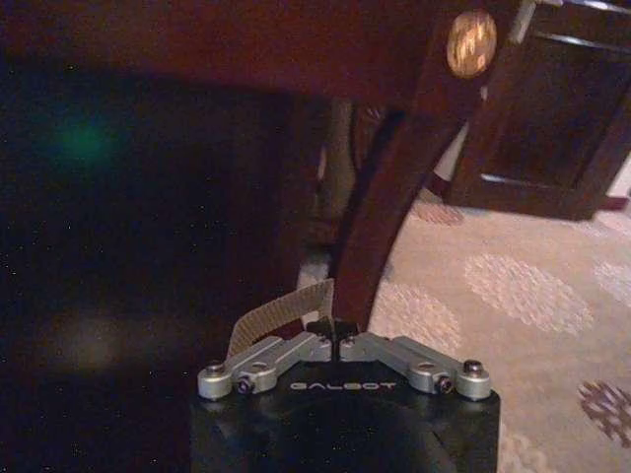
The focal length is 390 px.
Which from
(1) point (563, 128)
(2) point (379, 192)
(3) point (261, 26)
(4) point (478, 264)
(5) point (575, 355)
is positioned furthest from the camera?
(1) point (563, 128)

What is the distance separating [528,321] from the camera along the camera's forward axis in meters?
1.211

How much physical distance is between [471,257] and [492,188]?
596 millimetres

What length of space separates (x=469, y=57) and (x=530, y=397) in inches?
36.71

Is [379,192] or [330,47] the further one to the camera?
[379,192]

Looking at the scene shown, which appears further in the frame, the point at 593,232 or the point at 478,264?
the point at 593,232

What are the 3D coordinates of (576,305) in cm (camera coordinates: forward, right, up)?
(133.4, 92.8, -23.5)

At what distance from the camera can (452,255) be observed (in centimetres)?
149.8

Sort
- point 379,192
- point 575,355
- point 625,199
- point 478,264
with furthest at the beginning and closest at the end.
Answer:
1. point 625,199
2. point 478,264
3. point 575,355
4. point 379,192

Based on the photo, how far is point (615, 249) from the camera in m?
1.798

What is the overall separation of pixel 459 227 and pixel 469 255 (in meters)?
0.250

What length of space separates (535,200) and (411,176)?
1.895 meters

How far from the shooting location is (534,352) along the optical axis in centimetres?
109.2

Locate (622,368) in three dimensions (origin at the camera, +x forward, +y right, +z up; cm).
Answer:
(109.3, 89.2, -37.0)

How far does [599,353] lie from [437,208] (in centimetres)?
92.4

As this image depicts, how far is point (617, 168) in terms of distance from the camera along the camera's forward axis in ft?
6.332

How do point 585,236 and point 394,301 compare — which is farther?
point 585,236

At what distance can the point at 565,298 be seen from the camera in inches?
53.81

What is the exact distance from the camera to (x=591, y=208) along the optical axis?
2035 millimetres

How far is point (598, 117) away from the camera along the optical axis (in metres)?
1.784

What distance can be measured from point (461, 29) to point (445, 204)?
5.735 feet

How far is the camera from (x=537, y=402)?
36.88 inches

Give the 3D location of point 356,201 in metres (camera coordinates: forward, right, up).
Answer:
(0.430, 0.051, 0.042)
